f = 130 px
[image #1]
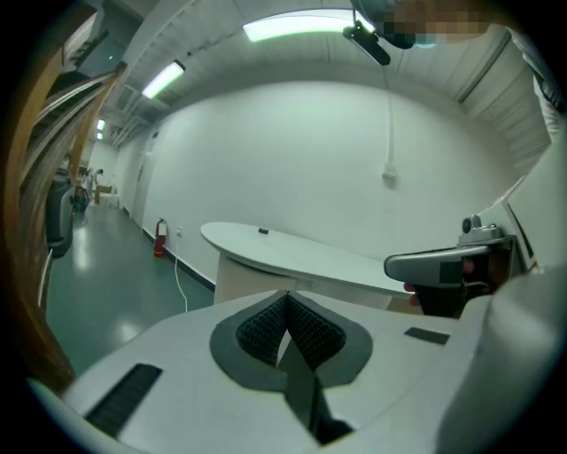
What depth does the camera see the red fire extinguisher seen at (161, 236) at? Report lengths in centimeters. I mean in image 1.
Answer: 119.0
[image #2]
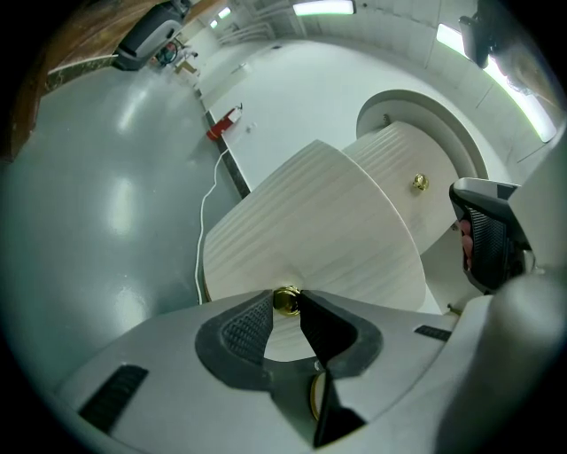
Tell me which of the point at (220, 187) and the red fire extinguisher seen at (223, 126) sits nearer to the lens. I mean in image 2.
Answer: point at (220, 187)
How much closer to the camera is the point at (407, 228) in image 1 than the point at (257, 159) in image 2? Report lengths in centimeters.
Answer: 31.7
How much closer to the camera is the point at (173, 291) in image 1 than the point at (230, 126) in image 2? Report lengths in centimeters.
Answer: 30.5
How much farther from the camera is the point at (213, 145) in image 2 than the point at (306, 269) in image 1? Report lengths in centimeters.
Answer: 82.0
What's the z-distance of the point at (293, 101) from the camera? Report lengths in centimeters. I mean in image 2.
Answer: 94.6
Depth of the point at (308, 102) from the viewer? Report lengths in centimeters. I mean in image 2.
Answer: 89.3
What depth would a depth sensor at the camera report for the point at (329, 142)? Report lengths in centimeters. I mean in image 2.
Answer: 80.5
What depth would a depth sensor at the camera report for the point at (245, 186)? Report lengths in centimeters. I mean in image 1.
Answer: 99.2
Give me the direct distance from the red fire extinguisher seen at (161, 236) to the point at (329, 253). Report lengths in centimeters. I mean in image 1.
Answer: 170.7
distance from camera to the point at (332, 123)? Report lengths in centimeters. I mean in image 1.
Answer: 81.1
